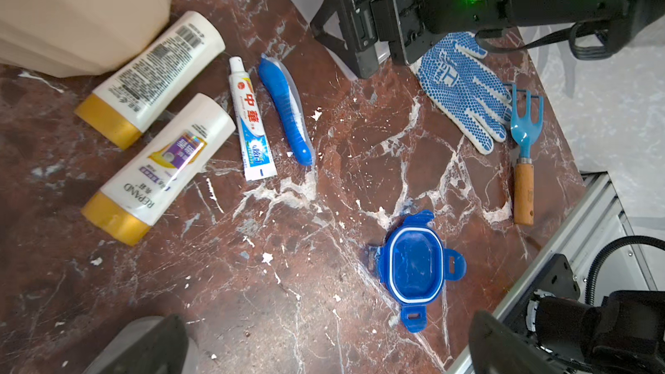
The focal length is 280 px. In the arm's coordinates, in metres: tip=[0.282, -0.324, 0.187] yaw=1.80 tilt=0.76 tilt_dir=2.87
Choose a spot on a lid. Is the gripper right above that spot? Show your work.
Lid: pixel (102, 211)
Where the gripper would land: (244, 263)
Offset right in the image ≈ -0.102 m
Offset up in the image ≈ 0.042 m
Image right, in the arm's axes = (cos(yaw), sin(yaw)) = (cos(1.80), sin(1.80)) = (-0.227, 0.974)
Image up, in the arm's axes = (-sin(yaw), cos(yaw)) = (-0.974, -0.227)
Move = offset right * image right + offset up * image up = -0.102 * (-0.227, 0.974) + 0.042 * (-0.974, -0.227) = (-0.018, -0.109) m
Target = tip + move = (0.282, -0.324) + (-0.018, -0.109) = (0.264, -0.433) m
Length of the move = sqrt((-0.018)^2 + (-0.109)^2) = 0.110 m
Lined up (within 0.02 m)? 0.110 >= 0.02, so no
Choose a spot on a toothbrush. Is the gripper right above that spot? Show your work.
Toothbrush: pixel (276, 78)
Where the gripper would land: (244, 263)
Offset right in the image ≈ 0.019 m
Offset up in the image ≈ 0.161 m
Image right, in the arm's axes = (cos(yaw), sin(yaw)) = (cos(1.80), sin(1.80)) = (-0.227, 0.974)
Image up, in the arm's axes = (-sin(yaw), cos(yaw)) = (-0.974, -0.227)
Move = offset right * image right + offset up * image up = 0.019 * (-0.227, 0.974) + 0.161 * (-0.974, -0.227) = (-0.161, -0.018) m
Target = tip + move = (0.282, -0.324) + (-0.161, -0.018) = (0.121, -0.342) m
Length of the move = sqrt((-0.161)^2 + (-0.018)^2) = 0.162 m
Lined up (within 0.02 m)? 0.162 >= 0.02, so no
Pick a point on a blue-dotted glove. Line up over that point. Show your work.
Blue-dotted glove: pixel (461, 85)
Where the gripper would land: (244, 263)
Offset right in the image ≈ 0.269 m
Offset up in the image ≈ 0.201 m
Image right, in the arm's axes = (cos(yaw), sin(yaw)) = (cos(1.80), sin(1.80)) = (-0.227, 0.974)
Image up, in the arm's axes = (-sin(yaw), cos(yaw)) = (-0.974, -0.227)
Move = offset right * image right + offset up * image up = 0.269 * (-0.227, 0.974) + 0.201 * (-0.974, -0.227) = (-0.257, 0.216) m
Target = tip + move = (0.282, -0.324) + (-0.257, 0.216) = (0.025, -0.108) m
Length of the move = sqrt((-0.257)^2 + 0.216^2) = 0.336 m
Lined up already (within 0.02 m)? 0.336 >= 0.02, so no
